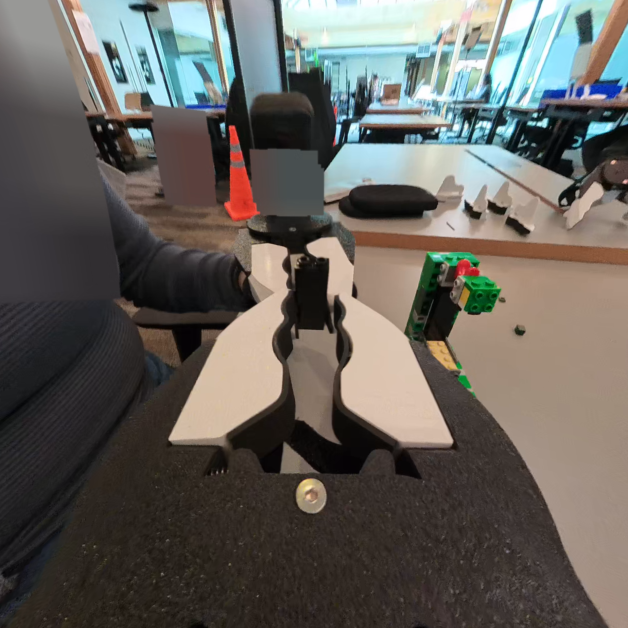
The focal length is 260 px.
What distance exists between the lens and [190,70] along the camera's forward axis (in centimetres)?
484.5

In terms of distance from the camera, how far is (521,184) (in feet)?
2.515

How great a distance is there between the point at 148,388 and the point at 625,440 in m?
0.469

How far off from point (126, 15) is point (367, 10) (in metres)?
4.078

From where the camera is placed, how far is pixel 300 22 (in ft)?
16.229

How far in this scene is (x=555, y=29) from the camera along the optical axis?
174.46 inches

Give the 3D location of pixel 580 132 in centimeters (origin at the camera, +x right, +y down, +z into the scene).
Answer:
(309.6, -210.5, 305.8)

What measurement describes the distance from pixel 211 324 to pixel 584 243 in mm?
661

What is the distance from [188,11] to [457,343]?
7400 millimetres

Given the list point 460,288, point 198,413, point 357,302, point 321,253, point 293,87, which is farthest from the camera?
point 293,87

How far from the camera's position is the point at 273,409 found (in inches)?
2.73

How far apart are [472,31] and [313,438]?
7340mm

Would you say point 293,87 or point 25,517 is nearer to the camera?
point 25,517

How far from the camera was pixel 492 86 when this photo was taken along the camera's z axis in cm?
488.5

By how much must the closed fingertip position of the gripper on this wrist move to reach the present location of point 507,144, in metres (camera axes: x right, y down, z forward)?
(2.896, -2.534, 3.808)

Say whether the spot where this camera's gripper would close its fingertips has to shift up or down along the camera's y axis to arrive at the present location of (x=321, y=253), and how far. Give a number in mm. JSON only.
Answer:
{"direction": "up", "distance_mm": 33}

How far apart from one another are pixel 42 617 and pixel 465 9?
24.954 ft

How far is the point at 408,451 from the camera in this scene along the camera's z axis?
61 millimetres

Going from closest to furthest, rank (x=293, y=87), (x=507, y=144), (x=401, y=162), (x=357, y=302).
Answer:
(x=357, y=302)
(x=401, y=162)
(x=293, y=87)
(x=507, y=144)

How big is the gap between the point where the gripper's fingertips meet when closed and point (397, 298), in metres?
0.284

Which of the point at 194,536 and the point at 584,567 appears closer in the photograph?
the point at 194,536

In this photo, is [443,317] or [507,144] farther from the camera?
[507,144]

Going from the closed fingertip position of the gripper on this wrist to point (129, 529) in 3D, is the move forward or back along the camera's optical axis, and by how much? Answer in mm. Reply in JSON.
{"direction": "back", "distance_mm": 99}

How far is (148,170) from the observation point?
163.43 inches

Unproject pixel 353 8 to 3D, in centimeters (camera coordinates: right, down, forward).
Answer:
(71.3, -556.2, 480.5)

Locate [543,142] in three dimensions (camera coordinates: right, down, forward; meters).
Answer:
(2.885, -2.156, 3.317)

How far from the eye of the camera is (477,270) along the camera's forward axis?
162 millimetres
